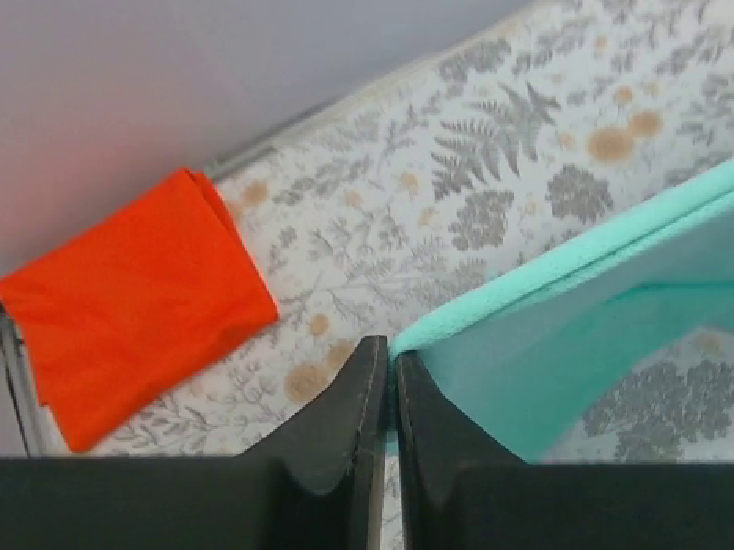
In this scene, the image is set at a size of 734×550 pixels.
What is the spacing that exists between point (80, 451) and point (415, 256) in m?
0.356

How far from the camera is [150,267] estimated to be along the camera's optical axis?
0.603 meters

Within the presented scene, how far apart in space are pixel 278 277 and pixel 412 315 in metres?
0.138

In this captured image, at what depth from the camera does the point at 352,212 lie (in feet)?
1.990

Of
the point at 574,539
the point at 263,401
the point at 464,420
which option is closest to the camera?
the point at 574,539

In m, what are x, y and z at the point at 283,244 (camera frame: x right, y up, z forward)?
(-0.081, 0.030, 0.611)

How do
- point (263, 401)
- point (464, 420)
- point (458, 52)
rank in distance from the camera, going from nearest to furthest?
1. point (464, 420)
2. point (263, 401)
3. point (458, 52)

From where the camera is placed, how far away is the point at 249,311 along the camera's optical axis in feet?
1.871

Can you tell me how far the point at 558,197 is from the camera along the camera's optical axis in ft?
1.846

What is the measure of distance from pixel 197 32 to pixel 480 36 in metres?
0.294

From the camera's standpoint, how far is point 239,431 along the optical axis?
55.1 centimetres

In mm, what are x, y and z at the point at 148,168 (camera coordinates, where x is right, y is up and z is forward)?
(-221, 108, 634)

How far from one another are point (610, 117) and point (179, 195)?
42.5cm

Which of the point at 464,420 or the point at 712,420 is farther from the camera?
the point at 712,420

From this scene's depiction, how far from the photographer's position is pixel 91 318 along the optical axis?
602mm

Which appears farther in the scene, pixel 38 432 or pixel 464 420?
pixel 38 432

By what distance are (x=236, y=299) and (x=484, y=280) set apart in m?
0.228

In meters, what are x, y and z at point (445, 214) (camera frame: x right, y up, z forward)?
(0.075, 0.057, 0.583)

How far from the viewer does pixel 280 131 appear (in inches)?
26.16

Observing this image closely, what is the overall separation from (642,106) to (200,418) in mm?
507

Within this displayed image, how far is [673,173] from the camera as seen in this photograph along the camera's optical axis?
544 millimetres

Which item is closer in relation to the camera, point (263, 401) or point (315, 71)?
point (263, 401)

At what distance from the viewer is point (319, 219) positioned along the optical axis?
24.10 inches
